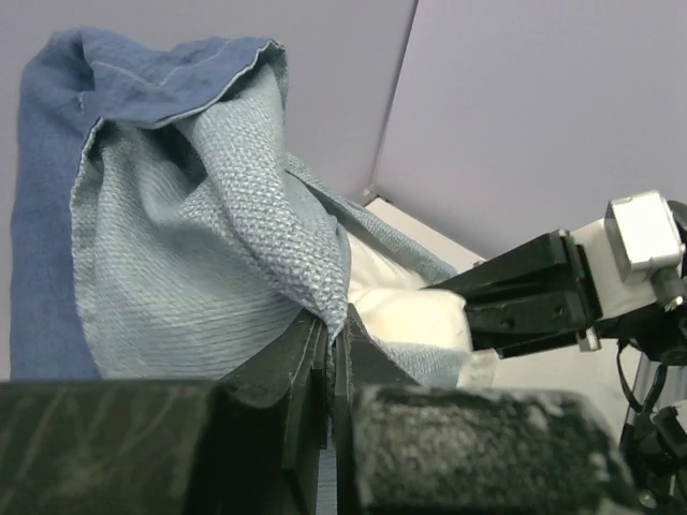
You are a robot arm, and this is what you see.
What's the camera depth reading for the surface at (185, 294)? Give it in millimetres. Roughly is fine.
160

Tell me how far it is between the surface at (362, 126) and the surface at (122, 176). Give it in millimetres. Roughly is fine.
833

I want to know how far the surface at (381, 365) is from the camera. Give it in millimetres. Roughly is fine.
94

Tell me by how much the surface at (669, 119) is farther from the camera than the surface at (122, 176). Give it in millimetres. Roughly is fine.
518

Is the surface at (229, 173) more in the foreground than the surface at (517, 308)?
yes

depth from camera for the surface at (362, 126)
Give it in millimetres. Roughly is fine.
953

